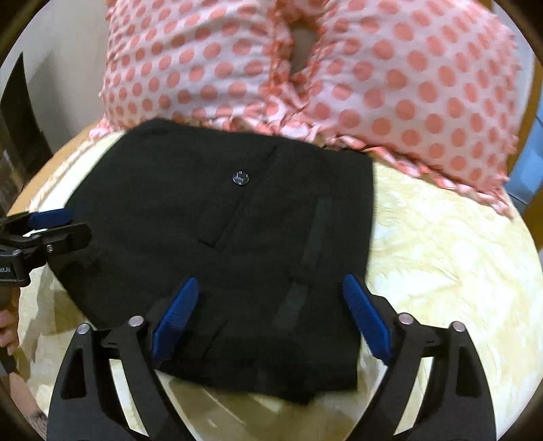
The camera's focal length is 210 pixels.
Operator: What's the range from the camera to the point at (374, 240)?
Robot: 16.6cm
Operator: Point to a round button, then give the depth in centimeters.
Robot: (241, 177), 17.1cm
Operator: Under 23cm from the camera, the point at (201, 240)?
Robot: yes
